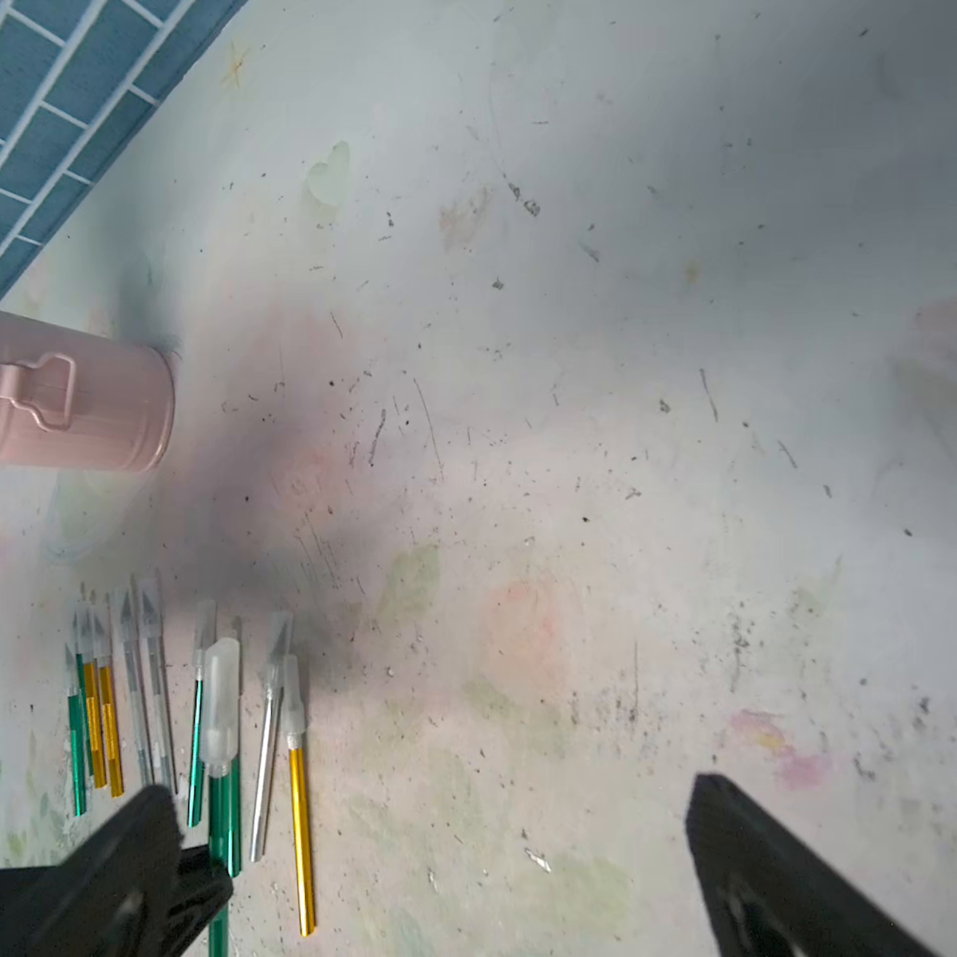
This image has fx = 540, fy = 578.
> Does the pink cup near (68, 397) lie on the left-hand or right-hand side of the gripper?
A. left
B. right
A. left
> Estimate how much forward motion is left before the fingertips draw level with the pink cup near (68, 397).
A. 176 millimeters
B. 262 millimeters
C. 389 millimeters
B. 262 millimeters
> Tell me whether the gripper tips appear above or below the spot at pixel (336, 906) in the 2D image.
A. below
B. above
B. above
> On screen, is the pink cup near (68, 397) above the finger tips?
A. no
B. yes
B. yes
